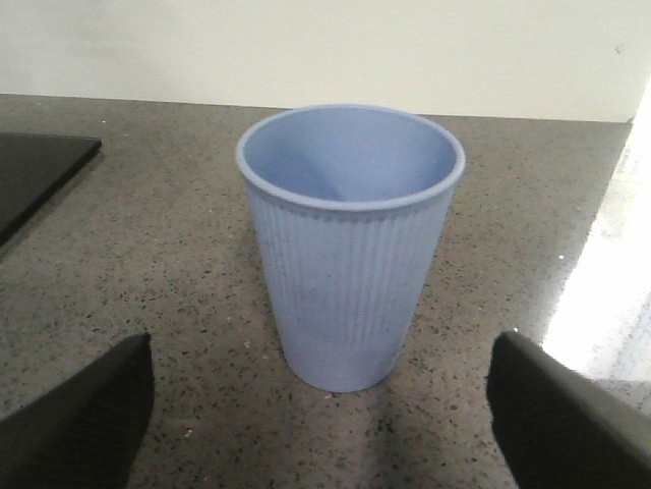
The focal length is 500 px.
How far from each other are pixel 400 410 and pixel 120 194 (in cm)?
25.1

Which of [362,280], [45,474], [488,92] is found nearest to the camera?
[45,474]

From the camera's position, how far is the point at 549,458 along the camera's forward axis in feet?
0.296

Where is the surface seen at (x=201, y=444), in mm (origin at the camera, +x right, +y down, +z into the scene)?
(-49, 85, 203)

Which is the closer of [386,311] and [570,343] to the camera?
[386,311]

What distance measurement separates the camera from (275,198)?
159mm

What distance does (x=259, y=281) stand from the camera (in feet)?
0.932

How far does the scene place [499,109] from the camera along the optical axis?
0.478 m

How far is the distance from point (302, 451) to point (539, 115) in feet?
1.329

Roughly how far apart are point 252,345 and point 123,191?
0.182 metres

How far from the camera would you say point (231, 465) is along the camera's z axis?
0.643 ft

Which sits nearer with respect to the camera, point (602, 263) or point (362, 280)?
point (362, 280)

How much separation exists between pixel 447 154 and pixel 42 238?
10.07 inches

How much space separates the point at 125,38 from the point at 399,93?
257 millimetres

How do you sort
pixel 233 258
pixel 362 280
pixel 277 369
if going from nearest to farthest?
pixel 362 280 < pixel 277 369 < pixel 233 258

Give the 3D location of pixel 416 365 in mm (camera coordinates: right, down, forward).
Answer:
(45, 63, 238)

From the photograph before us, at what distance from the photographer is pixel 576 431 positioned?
3.21 inches

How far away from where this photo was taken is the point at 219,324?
25.7 centimetres

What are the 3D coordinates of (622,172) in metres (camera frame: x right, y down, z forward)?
(0.237, -0.047, 0.399)

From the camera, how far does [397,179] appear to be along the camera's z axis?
21.8 centimetres

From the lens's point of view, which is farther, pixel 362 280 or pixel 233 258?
pixel 233 258

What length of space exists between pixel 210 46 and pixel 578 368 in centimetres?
39.3

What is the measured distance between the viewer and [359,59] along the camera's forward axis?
1.503 feet
